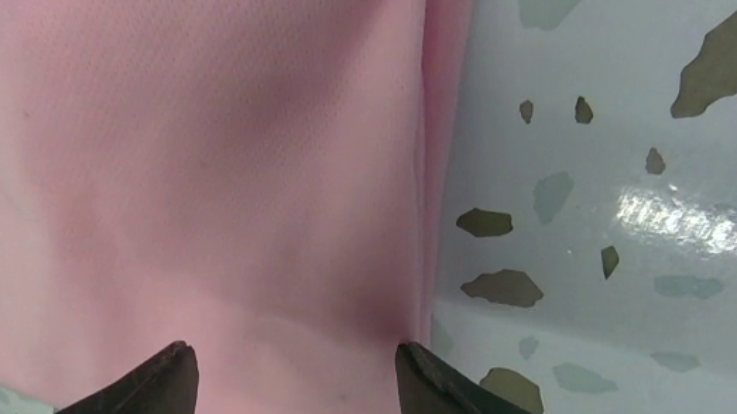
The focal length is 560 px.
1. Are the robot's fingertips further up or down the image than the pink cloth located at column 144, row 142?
down
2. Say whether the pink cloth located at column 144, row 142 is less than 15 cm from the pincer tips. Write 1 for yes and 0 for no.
1
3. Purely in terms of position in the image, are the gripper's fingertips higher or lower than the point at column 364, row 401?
higher
